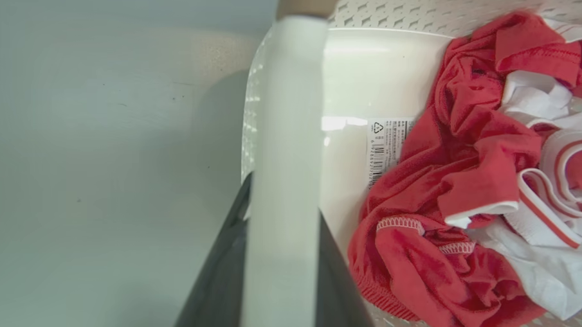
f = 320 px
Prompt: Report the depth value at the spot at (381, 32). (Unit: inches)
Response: Approx. 8.6 inches

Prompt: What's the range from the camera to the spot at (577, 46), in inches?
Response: Approx. 8.0 inches

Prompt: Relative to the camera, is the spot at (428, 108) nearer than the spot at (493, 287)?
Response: No

